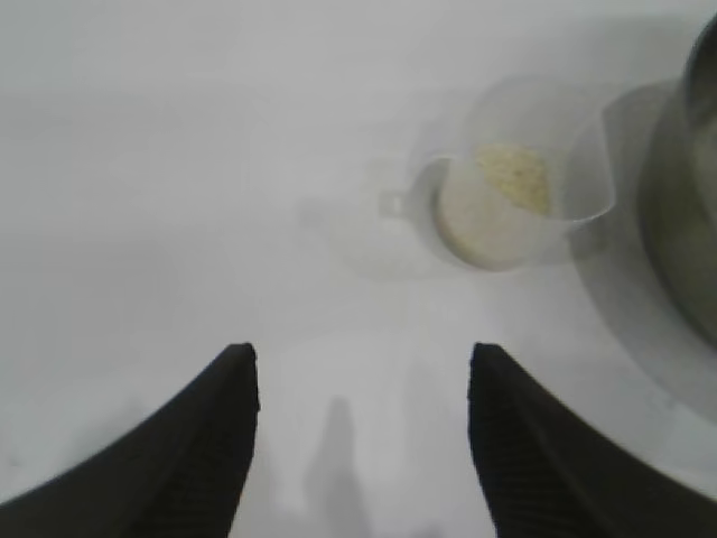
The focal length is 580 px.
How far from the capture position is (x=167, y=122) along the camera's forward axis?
30.1cm

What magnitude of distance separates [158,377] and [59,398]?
0.130 feet

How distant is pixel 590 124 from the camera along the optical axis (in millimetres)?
257

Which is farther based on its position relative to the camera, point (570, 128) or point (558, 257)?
point (558, 257)

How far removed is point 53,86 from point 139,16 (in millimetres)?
62

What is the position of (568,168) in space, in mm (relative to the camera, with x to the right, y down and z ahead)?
(98, -41, 282)

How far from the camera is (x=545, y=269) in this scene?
0.988 ft

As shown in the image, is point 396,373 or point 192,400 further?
point 396,373

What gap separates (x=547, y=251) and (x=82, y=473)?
0.877 ft

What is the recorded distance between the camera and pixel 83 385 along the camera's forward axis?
0.25 meters

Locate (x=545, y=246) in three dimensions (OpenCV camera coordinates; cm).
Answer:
(8.2, -0.4, 26.4)

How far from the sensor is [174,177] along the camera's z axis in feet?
0.95

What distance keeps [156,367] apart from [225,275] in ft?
0.17

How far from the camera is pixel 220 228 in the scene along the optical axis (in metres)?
0.28

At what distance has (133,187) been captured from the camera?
28.6cm

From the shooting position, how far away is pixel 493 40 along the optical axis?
1.161 ft
